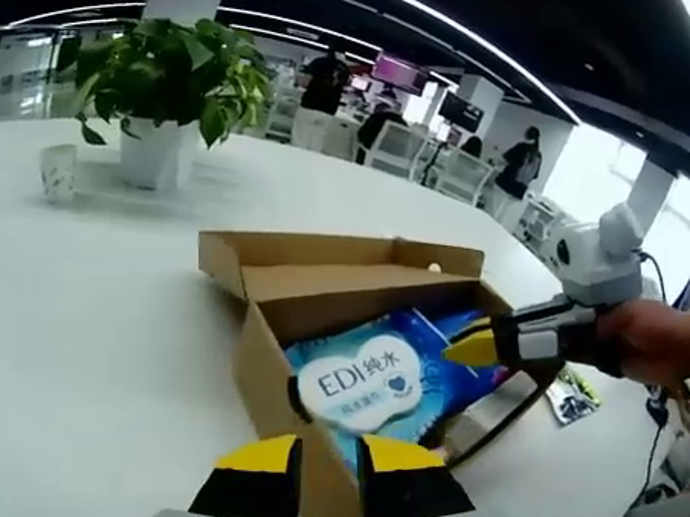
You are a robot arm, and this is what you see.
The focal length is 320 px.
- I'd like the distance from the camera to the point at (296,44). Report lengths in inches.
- About 212.4 inches.
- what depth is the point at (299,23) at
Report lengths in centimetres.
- Maybe 493.6 centimetres.
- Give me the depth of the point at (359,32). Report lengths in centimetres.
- The point at (359,32) sits about 523.2 centimetres away.
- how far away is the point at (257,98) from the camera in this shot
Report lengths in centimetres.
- Approximately 50.9 centimetres.
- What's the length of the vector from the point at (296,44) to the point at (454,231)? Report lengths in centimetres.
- It comes to 632.8 centimetres.
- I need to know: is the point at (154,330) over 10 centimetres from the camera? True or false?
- True.
